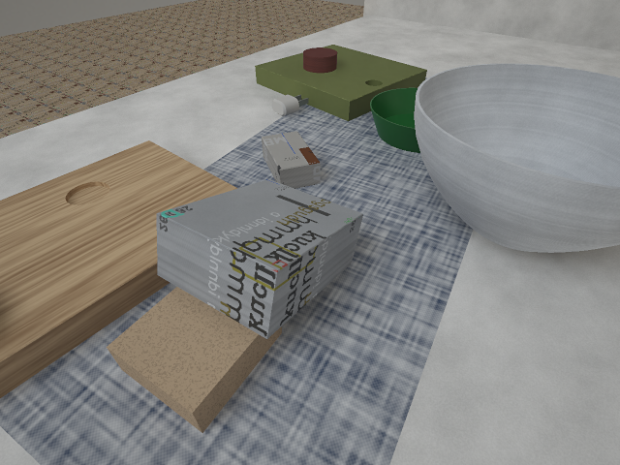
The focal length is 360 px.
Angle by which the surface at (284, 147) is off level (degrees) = 0
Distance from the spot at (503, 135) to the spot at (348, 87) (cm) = 18.3
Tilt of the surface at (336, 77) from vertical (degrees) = 90
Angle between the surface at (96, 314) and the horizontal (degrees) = 90
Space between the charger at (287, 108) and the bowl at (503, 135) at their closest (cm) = 17.6
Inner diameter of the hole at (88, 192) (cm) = 2.9
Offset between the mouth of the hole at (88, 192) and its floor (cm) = 0.4
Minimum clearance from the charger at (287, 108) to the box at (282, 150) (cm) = 7.7
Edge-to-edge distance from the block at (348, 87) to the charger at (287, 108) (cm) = 0.4
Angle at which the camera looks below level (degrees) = 41
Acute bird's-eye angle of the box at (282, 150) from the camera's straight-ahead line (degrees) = 20
